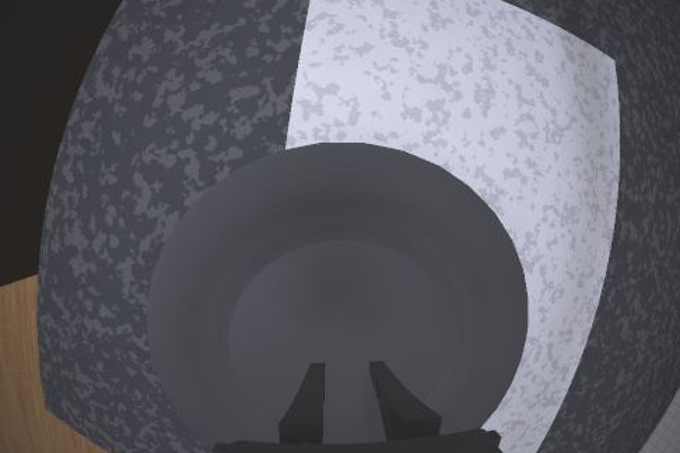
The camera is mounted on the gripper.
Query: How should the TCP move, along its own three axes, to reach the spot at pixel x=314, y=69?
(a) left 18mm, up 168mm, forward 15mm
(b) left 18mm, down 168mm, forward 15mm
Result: (a)
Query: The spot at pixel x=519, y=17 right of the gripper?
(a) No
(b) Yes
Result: (b)
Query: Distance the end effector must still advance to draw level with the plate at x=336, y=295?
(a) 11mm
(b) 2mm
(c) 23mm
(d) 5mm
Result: (c)
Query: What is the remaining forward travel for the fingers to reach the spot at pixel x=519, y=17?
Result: 11mm
